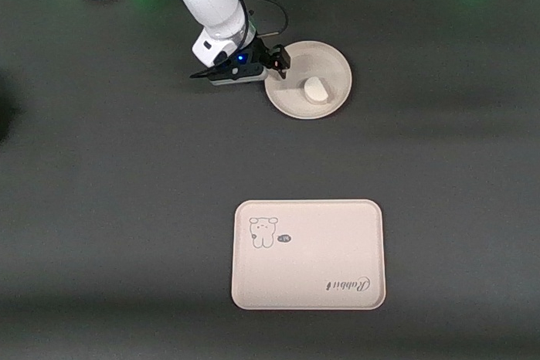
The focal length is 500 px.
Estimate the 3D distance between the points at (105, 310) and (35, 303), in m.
0.147
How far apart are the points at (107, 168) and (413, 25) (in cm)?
77.8
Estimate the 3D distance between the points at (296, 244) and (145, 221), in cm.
32.4
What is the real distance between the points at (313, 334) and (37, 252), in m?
0.594
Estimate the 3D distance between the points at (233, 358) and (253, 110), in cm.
51.7
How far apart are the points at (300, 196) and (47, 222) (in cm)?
54.3
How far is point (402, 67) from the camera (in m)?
1.164
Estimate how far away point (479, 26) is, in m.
1.193
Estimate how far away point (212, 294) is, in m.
1.009
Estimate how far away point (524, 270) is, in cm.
99.4
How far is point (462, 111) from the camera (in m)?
1.117
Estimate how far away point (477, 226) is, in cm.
102.8
